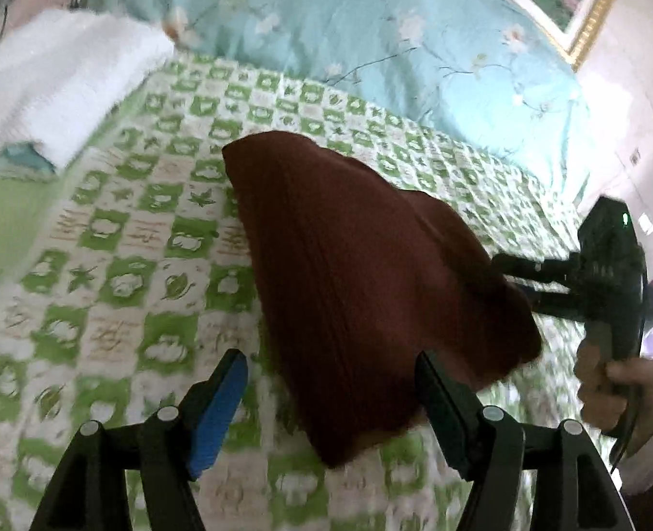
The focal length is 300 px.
the green checked bedspread at (134, 261) z-depth (cm): 19
the surface at (445, 178) vs the surface at (294, 369) closest: surface at (294, 369)
the maroon knit sweater at (361, 280) ↔ the surface at (326, 263) distance (cm): 2
additional distance the surface at (402, 272) beyond the surface at (223, 485) (cm): 7
